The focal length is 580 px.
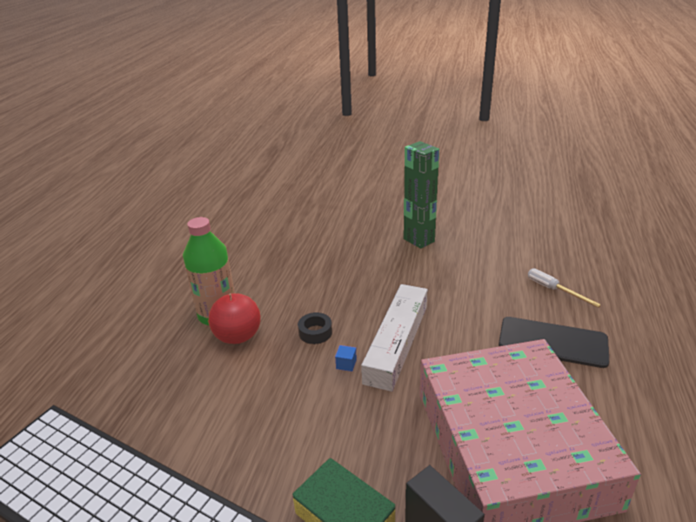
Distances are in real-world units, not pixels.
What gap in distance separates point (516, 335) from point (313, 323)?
0.296 m

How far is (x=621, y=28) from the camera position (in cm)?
234.2

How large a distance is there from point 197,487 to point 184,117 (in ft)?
4.184

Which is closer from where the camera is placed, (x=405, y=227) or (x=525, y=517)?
(x=525, y=517)

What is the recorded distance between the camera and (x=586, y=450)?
0.591m

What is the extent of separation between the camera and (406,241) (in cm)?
106.1

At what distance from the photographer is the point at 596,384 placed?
29.55 inches

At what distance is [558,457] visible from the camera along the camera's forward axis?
0.586 metres

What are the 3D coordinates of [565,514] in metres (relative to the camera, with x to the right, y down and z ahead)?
(0.220, 0.256, 0.582)

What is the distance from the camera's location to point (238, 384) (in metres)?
0.777

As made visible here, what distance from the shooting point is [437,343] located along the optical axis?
2.722ft

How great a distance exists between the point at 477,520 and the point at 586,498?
13.3 centimetres

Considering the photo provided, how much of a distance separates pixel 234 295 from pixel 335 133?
797 mm

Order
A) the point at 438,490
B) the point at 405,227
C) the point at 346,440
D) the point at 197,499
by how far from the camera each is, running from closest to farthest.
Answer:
the point at 438,490, the point at 197,499, the point at 346,440, the point at 405,227

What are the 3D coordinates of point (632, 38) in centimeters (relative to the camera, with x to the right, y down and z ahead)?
(108.3, -84.7, 219.8)

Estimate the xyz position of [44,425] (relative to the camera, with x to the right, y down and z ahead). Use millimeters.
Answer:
(-373, 203, 710)

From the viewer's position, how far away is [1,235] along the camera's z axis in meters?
1.143

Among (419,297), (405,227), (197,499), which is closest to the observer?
(197,499)

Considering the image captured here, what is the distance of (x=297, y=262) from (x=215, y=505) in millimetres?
485

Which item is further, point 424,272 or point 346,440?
point 424,272

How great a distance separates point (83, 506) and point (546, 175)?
1065mm

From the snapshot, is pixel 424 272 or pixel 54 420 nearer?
pixel 54 420

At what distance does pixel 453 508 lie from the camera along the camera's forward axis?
1.732 feet
